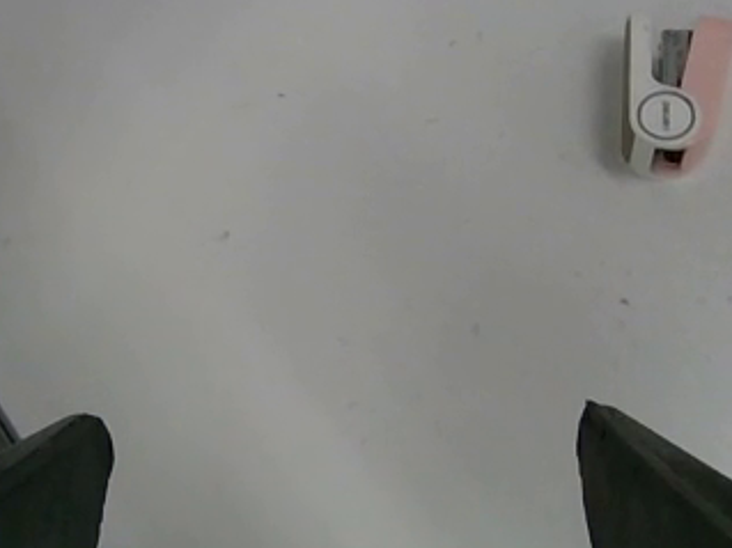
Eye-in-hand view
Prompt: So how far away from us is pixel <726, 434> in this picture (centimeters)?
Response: 31.4 centimeters

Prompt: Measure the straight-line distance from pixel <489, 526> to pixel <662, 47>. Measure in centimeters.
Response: 19.7 centimeters

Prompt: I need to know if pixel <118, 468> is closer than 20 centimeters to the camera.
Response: No

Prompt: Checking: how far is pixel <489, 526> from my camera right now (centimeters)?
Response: 31.7 centimeters

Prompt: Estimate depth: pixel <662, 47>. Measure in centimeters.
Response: 35.8 centimeters

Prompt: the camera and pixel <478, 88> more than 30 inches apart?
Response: No

